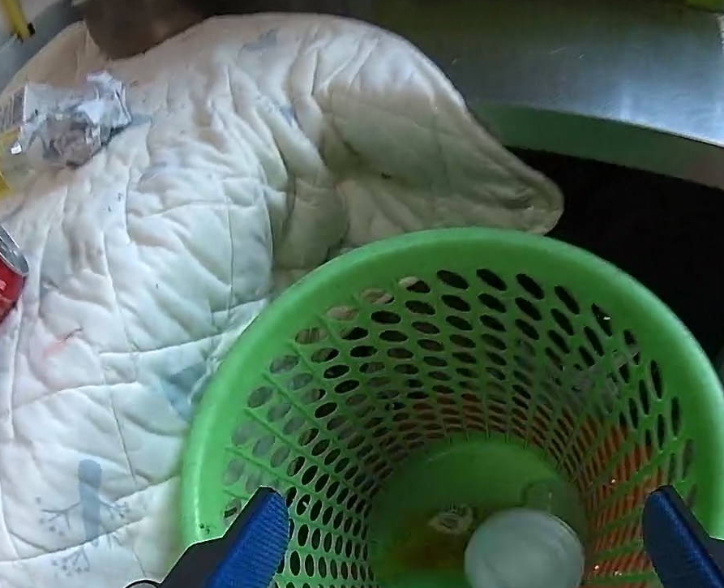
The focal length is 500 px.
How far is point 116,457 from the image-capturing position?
215 mm

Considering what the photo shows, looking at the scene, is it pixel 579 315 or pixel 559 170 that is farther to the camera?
pixel 559 170

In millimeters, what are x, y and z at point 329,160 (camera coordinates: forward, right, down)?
(322, -23, -88)

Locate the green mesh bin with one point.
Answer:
(318, 359)

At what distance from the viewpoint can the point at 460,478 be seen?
42.3cm

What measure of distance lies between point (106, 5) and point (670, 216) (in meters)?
0.59

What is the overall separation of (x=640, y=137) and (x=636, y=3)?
0.20 metres

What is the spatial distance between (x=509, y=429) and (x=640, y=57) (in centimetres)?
31.6

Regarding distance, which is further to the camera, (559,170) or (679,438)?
(559,170)

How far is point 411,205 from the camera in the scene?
371mm

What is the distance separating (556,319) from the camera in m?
0.28

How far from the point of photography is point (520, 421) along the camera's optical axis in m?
0.39

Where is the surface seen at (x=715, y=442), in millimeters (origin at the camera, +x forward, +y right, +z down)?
(172, 154, 63)

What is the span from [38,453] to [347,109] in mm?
252

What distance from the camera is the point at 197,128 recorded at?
298 mm

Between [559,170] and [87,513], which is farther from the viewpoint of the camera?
[559,170]

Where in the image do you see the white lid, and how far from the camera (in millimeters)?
(524, 562), 340 millimeters

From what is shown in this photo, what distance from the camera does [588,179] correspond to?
29.2 centimetres

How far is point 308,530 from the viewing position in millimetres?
310
